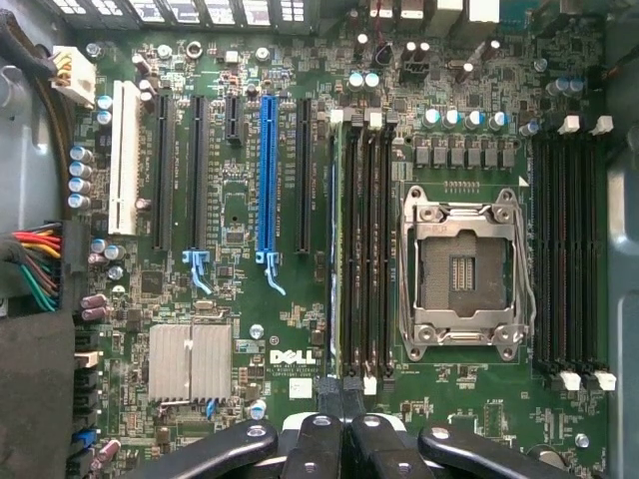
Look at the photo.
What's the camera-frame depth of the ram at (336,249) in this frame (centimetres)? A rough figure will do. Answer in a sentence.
The range from the camera to the ram at (336,249) is 21 cm.
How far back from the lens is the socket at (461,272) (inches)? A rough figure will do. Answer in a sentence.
The estimated depth of the socket at (461,272) from the camera is 9 in.
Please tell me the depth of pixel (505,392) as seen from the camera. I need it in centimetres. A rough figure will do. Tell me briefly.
The z-distance from the camera to pixel (505,392) is 24 cm.
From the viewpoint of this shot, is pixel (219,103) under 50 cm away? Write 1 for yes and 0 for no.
1
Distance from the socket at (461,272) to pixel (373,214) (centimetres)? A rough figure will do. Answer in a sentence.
The real-world distance between pixel (373,214) and the socket at (461,272) is approximately 6 cm.
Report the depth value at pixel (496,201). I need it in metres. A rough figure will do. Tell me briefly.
Pixel (496,201) is at a depth of 0.24 m.
